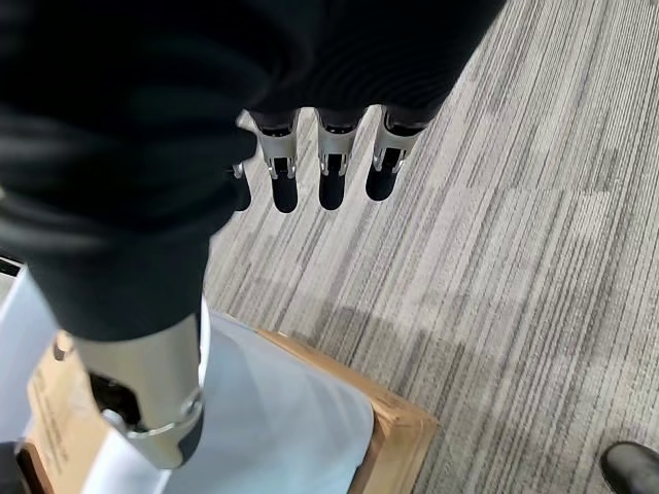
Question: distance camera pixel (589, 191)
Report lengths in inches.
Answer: 21.0 in

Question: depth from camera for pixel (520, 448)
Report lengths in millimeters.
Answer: 476 mm

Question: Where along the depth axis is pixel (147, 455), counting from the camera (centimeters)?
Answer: 8.7 cm

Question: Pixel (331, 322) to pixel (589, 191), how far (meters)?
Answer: 0.520 m

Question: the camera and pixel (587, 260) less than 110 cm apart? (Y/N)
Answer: Y

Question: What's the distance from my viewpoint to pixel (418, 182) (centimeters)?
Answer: 70.8 cm

